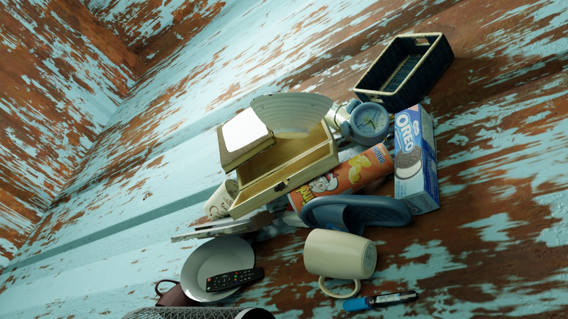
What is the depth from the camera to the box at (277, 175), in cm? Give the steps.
Edge pixels: (229, 209), (337, 149)
True size parallel to the image plane ~ 27.8 cm
Size in pixels = sqrt((337 - 229)**2 + (209 - 149)**2) = 124 px
Focal length ~ 410 px
Distance from the camera = focal length * true size / size in pixels = 410 * 27.8 / 124 = 91.9 cm
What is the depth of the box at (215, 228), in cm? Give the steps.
Edge pixels: (170, 239), (272, 217)
True size parallel to the image plane ~ 24.2 cm
Size in pixels = sqrt((272 - 170)**2 + (239 - 217)**2) = 104 px
Distance from the camera = focal length * true size / size in pixels = 410 * 24.2 / 104 = 95.4 cm
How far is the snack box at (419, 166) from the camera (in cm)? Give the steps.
Edge pixels: (411, 106), (418, 215)
True size parallel to the image plane ~ 20.1 cm
Size in pixels = sqrt((418 - 411)**2 + (215 - 106)**2) = 109 px
Distance from the camera = focal length * true size / size in pixels = 410 * 20.1 / 109 = 75.6 cm
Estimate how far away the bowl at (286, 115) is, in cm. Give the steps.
Edge pixels: (249, 104), (333, 104)
True size parallel to the image plane ~ 17.6 cm
Size in pixels = 333 - 249 = 84 px
Distance from the camera = focal length * true size / size in pixels = 410 * 17.6 / 84 = 85.9 cm
